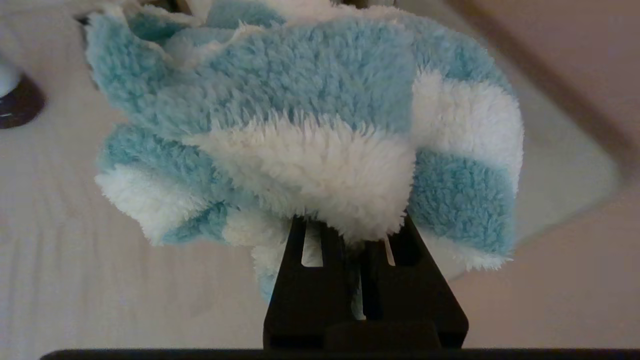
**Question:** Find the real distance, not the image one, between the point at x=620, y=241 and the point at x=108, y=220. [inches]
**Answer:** 15.5 inches.

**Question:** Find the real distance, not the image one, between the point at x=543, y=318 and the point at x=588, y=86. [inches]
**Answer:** 8.4 inches.

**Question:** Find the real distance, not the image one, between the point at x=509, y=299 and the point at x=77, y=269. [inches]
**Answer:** 15.7 inches.

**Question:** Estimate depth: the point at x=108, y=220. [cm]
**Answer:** 29.8 centimetres.

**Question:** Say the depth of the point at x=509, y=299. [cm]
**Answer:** 31.0 centimetres.

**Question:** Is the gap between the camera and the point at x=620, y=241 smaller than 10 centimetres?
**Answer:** No.

